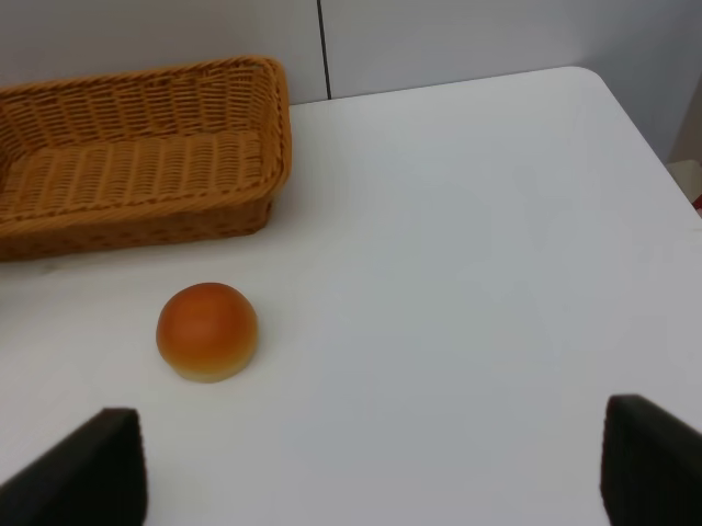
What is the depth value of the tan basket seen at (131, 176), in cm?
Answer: 59.1 cm
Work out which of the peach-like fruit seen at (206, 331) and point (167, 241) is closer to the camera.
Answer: the peach-like fruit seen at (206, 331)
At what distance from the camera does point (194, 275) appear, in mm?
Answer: 517 mm
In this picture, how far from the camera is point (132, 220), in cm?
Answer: 49.8 cm
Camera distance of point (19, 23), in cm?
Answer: 56.7 cm
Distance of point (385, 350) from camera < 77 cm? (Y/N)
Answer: Y
